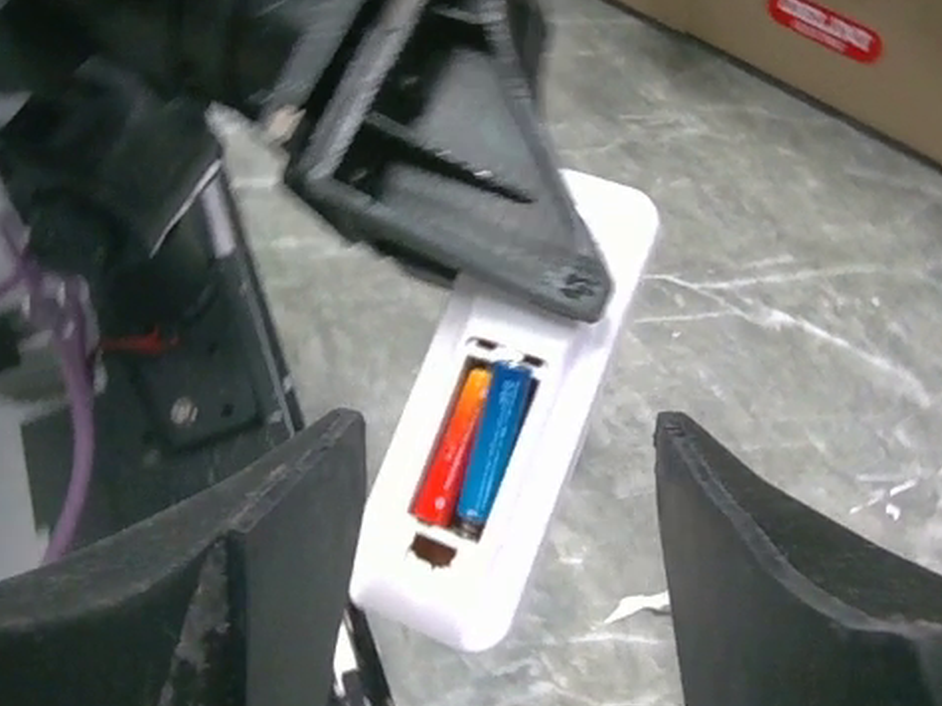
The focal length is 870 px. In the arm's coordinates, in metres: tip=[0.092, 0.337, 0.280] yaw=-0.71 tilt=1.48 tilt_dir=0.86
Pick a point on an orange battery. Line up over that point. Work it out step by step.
Orange battery: at (438, 496)
Spot straight below the gripper: (510, 585)
Error right in the picture ~ -0.019 m
Error up in the picture ~ 0.021 m
Picture right, in the arm's axes = (cos(yaw), sin(yaw)) = (cos(-0.71), sin(-0.71)) = (0.758, -0.652)
Picture up, in the arm's axes = (-sin(yaw), cos(yaw)) = (0.652, 0.758)
Move = error right * picture right + error up * picture up = -0.019 * (0.758, -0.652) + 0.021 * (0.652, 0.758) = (-0.001, 0.028) m
New position = tip + move = (0.092, 0.337) + (-0.001, 0.028) = (0.091, 0.365) m
Length of the move = sqrt((-0.001)**2 + 0.028**2) = 0.028 m
Lined up before the move (within 0.02 m)? 0.028 >= 0.02, so no
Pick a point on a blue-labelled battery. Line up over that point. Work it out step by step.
Blue-labelled battery: at (513, 380)
Spot straight below the gripper: (510, 585)
Error right in the picture ~ 0.001 m
Error up in the picture ~ 0.047 m
Picture right, in the arm's axes = (cos(yaw), sin(yaw)) = (cos(-0.71), sin(-0.71)) = (0.758, -0.652)
Picture up, in the arm's axes = (-sin(yaw), cos(yaw)) = (0.652, 0.758)
Move = error right * picture right + error up * picture up = 0.001 * (0.758, -0.652) + 0.047 * (0.652, 0.758) = (0.031, 0.035) m
New position = tip + move = (0.092, 0.337) + (0.031, 0.035) = (0.123, 0.372) m
Length of the move = sqrt(0.031**2 + 0.035**2) = 0.047 m
Lined up before the move (within 0.02 m)? 0.047 >= 0.02, so no
